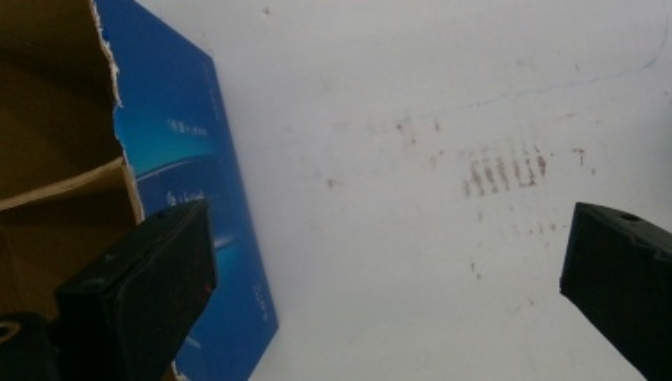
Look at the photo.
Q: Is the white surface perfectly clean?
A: No, it has dark smudges and marks on it.
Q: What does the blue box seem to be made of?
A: It seems to be made of cardboard.
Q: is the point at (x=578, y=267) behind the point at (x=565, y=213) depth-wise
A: No.
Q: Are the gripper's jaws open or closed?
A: Open
